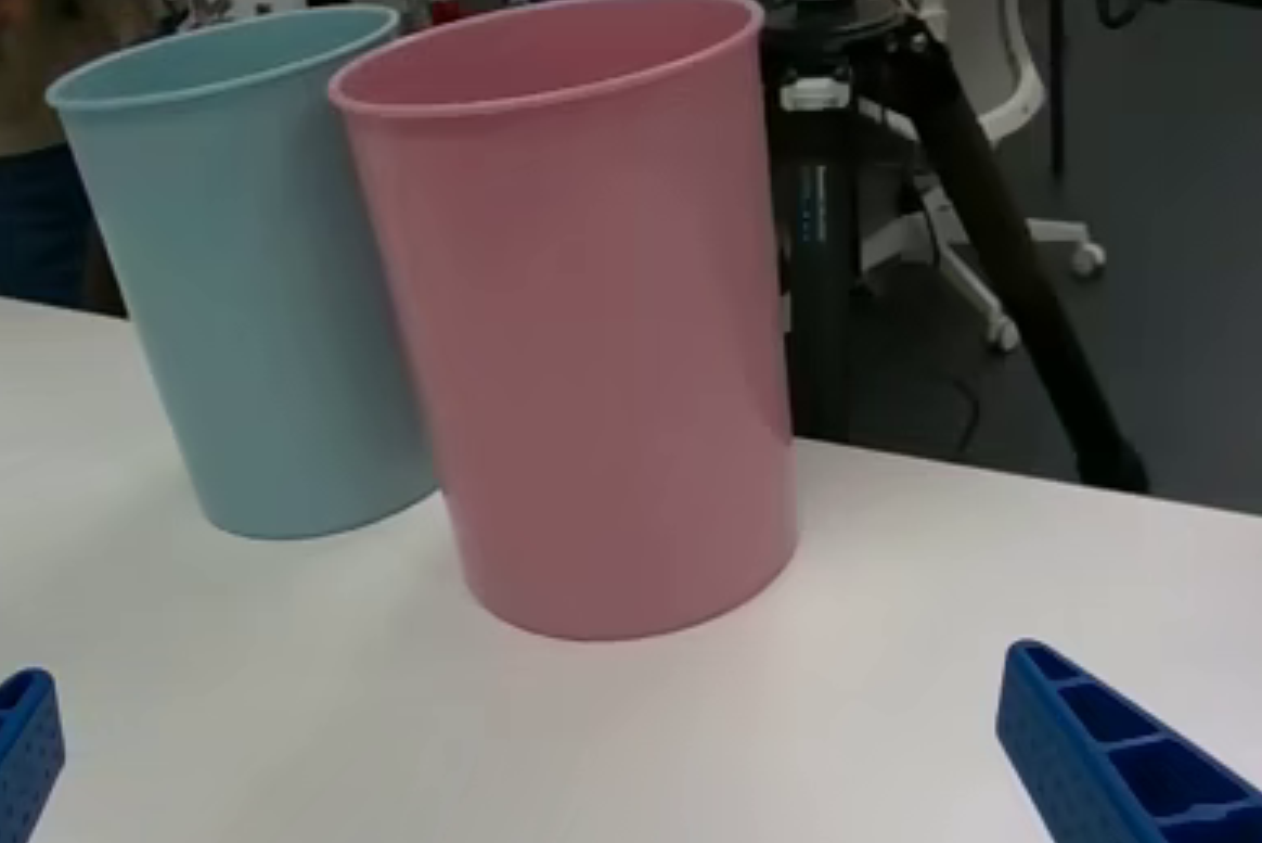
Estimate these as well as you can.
The real width of the pink bin at (583, 262) is roughly 13.7 cm.
Based on the photo, the length of the pink bin at (583, 262) is estimated at 26.2 cm.
